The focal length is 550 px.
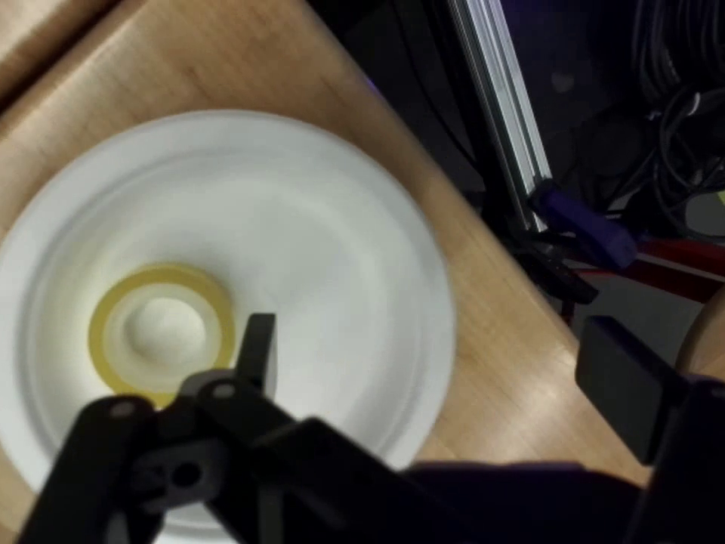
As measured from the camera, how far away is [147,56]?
17.7 cm

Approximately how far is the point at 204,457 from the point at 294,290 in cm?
9.2

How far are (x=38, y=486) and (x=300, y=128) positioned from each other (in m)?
0.14

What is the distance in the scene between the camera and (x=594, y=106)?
46.6cm

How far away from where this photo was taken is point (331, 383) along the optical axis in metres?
0.21

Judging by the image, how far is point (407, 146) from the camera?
0.686ft

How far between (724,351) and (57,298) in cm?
80.9

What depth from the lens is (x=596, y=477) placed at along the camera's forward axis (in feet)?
0.31

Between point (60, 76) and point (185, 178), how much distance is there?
5.2cm

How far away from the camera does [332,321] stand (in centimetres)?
20.2

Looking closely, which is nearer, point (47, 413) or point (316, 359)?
point (47, 413)

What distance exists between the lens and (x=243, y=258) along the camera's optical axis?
188mm

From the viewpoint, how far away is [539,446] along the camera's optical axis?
0.26 metres

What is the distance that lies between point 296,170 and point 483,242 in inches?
3.46

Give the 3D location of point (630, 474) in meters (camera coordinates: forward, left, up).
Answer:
(0.275, -0.128, -0.097)

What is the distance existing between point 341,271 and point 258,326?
60 millimetres

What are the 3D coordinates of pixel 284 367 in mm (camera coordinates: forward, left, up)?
(201, 29, -35)

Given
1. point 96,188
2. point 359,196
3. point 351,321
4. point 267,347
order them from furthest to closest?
1. point 351,321
2. point 359,196
3. point 96,188
4. point 267,347

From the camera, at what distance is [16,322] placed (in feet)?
0.53

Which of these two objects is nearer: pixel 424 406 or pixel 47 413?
pixel 47 413

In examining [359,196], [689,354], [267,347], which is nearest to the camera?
[267,347]

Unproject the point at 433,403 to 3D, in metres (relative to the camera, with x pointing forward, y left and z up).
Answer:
(0.204, -0.026, -0.048)

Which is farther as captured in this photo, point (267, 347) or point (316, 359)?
point (316, 359)
